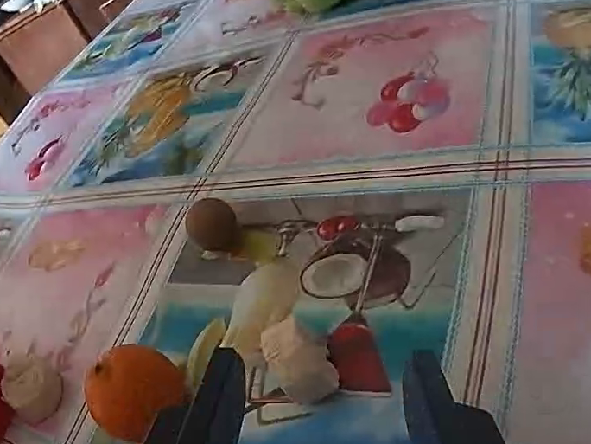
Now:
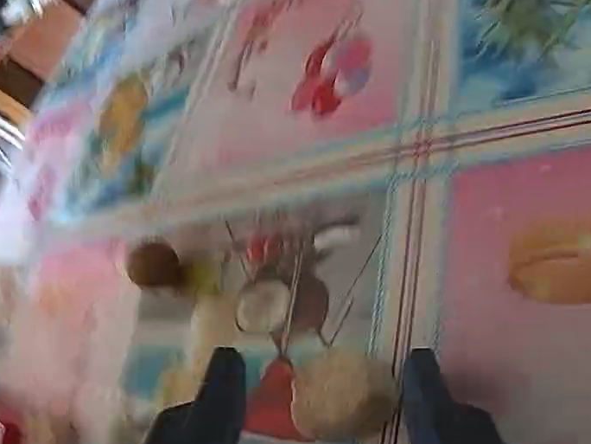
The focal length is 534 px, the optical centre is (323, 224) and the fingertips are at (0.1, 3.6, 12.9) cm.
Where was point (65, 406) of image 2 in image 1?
[57, 356]
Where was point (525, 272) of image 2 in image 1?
out of view
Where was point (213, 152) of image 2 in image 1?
[275, 147]
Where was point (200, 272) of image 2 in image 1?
[260, 241]
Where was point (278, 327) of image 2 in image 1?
[353, 292]
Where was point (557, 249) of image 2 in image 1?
out of view
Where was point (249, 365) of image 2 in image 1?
[319, 323]
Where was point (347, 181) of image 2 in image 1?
[430, 182]
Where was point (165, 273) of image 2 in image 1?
[217, 238]
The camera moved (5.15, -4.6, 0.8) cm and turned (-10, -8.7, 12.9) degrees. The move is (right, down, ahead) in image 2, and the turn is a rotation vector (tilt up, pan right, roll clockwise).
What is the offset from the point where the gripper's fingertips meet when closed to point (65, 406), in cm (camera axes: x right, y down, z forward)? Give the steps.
In image 1: (57, 356)
Lens distortion: too large to triangulate
Depth ≈ 22.7 cm
Right of the camera ≈ -12.6 cm
Down from the camera ≈ 8.8 cm
Offset = (right, down, depth) − fingertips = (-12.6, 8.8, 22.7) − (0.1, 3.6, 12.9) = (-12.7, 5.2, 9.8) cm
If I closed now, would that point be between the fingertips? no
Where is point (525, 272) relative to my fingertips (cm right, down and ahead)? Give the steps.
In image 1: out of view, so can't triangulate
Depth ≈ 12.3 cm
Right of the camera ≈ 4.9 cm
Down from the camera ≈ 1.2 cm
Offset = (right, down, depth) − fingertips = (4.9, 1.2, 12.3) − (0.1, 3.6, 12.9) = (4.8, -2.4, -0.6) cm
If I closed now, would that point be between the fingertips? no
